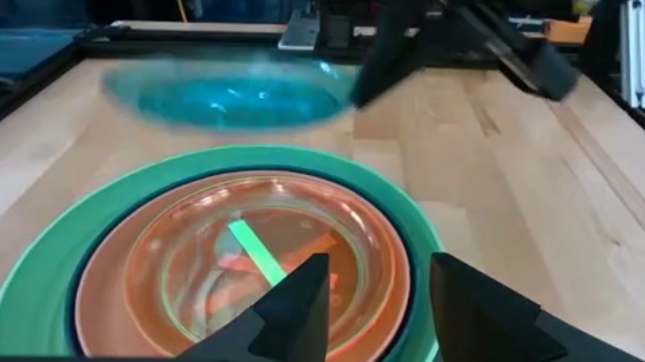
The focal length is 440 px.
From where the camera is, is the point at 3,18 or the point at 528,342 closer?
the point at 528,342

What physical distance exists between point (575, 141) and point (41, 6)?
3.575 m

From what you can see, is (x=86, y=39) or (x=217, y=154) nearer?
(x=217, y=154)

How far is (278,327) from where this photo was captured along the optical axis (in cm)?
6.6

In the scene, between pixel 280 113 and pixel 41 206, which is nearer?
pixel 41 206

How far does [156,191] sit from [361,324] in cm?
17.0

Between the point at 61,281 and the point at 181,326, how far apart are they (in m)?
0.075

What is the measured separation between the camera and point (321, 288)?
83 millimetres

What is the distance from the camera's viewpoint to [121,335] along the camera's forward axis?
219mm

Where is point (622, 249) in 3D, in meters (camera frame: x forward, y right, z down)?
(0.315, 0.225, 0.051)

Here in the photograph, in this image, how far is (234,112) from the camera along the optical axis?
0.489 metres

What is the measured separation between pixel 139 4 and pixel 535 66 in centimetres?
214.2

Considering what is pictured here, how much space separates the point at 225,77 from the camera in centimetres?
56.4

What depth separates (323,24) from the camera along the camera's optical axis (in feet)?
1.956

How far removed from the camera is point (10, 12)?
3.059 metres

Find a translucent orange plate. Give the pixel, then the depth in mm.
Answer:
[240,277], 271 mm

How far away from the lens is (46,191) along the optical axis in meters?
0.372

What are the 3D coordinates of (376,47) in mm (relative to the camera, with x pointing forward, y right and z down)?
(256, 32, -78)
